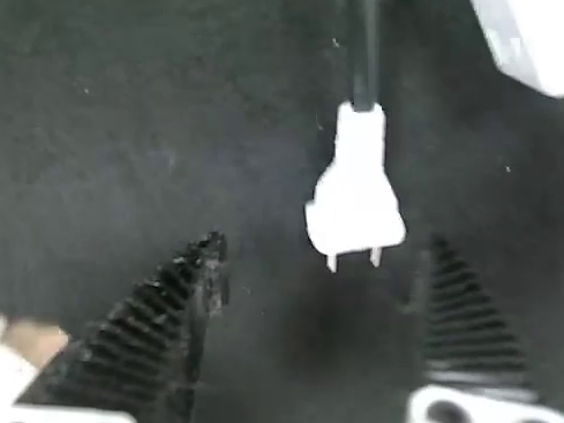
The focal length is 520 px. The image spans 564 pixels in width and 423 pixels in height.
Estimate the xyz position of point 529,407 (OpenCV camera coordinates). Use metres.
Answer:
(0.037, 0.029, 0.080)

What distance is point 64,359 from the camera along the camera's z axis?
8.9cm

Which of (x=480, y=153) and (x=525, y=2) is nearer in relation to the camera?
(x=525, y=2)

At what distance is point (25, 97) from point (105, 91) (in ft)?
0.066

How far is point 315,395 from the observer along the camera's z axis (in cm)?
18.4

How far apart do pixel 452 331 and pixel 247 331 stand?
86mm

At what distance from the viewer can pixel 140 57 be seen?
127 millimetres

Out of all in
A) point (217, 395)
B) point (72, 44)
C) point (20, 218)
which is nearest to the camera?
point (72, 44)

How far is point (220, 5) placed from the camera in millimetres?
122

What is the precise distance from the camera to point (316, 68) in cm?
13.1

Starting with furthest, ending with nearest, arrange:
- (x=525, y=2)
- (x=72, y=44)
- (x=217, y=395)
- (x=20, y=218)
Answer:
1. (x=217, y=395)
2. (x=20, y=218)
3. (x=72, y=44)
4. (x=525, y=2)

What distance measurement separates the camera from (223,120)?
5.35 inches

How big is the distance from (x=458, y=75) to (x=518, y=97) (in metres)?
0.018

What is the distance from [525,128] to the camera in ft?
0.463

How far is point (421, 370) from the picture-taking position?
0.289 feet

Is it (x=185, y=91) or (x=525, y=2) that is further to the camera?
(x=185, y=91)

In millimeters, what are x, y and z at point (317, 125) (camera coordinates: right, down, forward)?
(9, -23, 138)

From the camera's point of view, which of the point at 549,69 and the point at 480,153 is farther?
the point at 480,153

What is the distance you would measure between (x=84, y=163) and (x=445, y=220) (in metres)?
0.103

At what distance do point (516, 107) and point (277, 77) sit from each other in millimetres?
64

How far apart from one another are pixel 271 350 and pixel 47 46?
0.112 metres

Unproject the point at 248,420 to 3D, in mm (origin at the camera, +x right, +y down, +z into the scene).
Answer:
(-12, 73, 189)

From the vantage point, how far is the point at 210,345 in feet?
0.563
